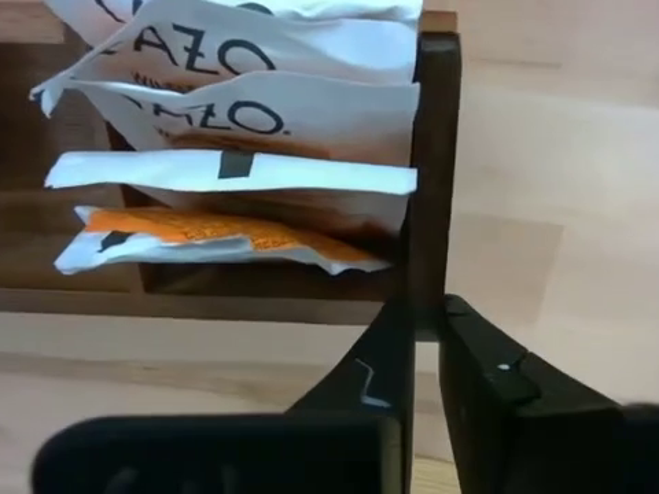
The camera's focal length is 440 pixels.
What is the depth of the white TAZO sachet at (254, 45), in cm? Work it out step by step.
True size: about 6.4 cm
Edge pixels: (98, 45), (415, 45)
Apparent size = 415 - 98 = 317 px
Depth = focal length * true size / apparent size = 440 * 6.4 / 317 = 8.9 cm
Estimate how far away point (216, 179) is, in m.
0.089
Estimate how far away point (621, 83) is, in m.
0.144
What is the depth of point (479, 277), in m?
0.174
